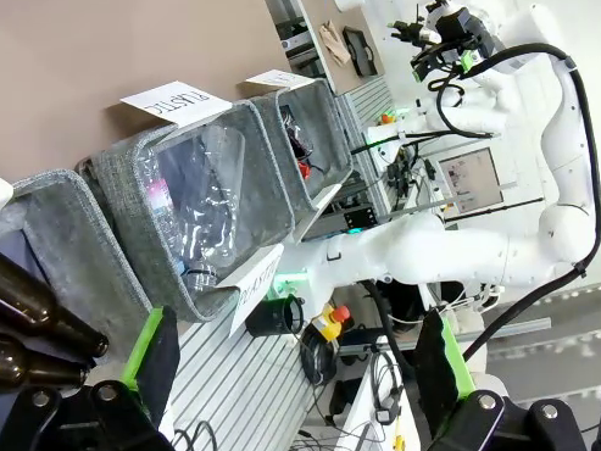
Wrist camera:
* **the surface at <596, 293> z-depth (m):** 3.366
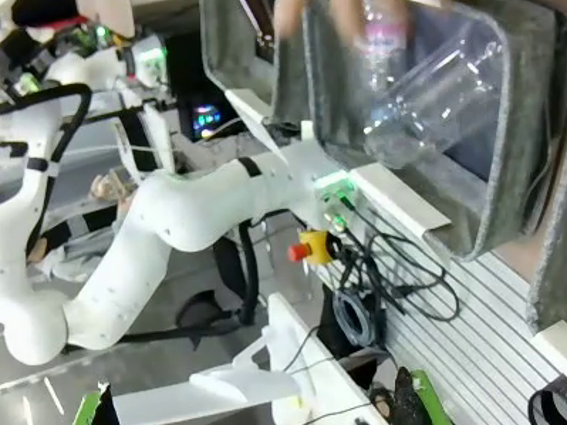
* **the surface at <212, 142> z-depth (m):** 2.864
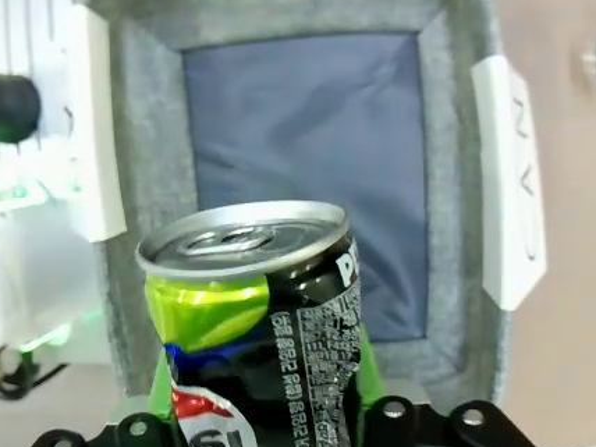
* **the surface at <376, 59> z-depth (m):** 0.323
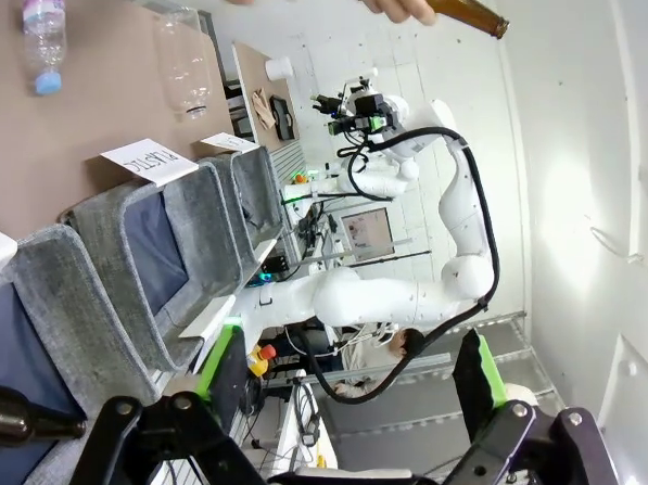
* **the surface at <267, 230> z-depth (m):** 0.990
